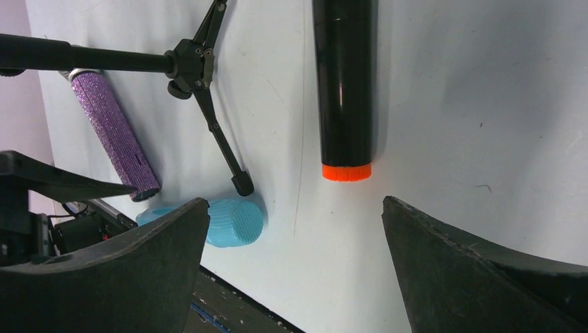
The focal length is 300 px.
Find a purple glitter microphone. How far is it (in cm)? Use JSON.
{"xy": [94, 94], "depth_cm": 38.4}
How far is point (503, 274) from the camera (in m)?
0.06
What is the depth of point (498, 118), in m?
0.16
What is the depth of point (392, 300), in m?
0.22
